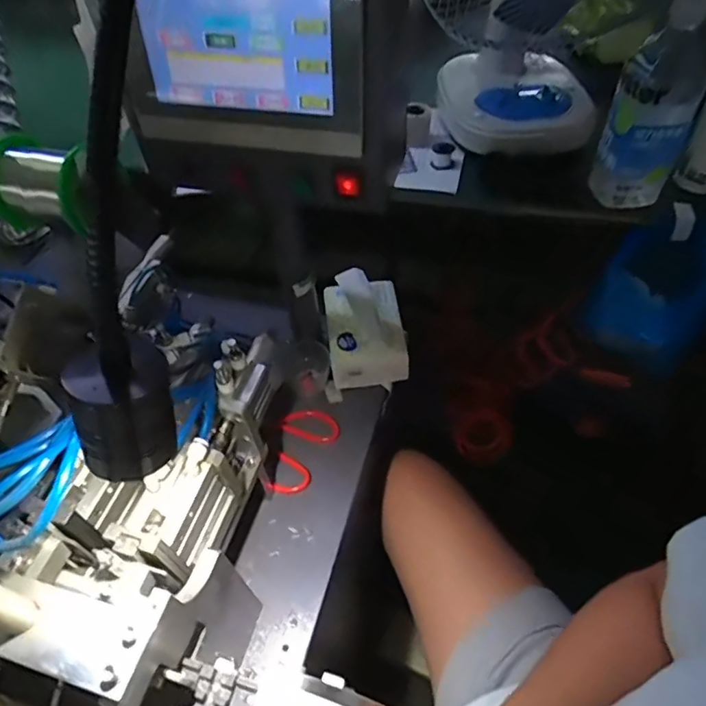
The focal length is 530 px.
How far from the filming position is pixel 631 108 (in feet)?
1.78

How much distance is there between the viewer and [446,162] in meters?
0.69

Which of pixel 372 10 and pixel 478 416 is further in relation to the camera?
pixel 478 416

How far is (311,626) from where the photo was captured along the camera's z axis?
1.621 ft

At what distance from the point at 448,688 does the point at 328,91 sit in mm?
566

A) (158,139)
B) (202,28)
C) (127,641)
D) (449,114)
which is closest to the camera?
(127,641)

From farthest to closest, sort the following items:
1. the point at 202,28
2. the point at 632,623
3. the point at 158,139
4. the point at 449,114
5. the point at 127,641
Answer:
the point at 449,114
the point at 158,139
the point at 202,28
the point at 632,623
the point at 127,641

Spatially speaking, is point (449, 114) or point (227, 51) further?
point (449, 114)

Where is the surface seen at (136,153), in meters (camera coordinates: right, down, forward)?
(-0.205, -0.188, 0.499)

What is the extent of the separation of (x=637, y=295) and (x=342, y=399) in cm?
43.7

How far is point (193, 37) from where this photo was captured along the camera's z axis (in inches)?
15.77

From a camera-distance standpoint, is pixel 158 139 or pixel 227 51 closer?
pixel 227 51

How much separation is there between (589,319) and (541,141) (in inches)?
11.66

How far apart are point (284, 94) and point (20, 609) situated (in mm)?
391

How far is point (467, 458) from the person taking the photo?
120.9 centimetres

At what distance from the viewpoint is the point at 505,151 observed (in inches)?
26.49

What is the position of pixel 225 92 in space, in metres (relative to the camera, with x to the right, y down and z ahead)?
(-0.102, -0.209, 0.423)

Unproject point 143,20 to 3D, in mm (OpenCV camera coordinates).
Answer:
(-160, -253, 403)

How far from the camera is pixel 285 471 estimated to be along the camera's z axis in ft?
1.93

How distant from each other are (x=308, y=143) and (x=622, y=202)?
395 millimetres

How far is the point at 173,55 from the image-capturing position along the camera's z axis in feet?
1.36

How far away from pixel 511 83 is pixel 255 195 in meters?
0.48

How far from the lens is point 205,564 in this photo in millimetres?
374
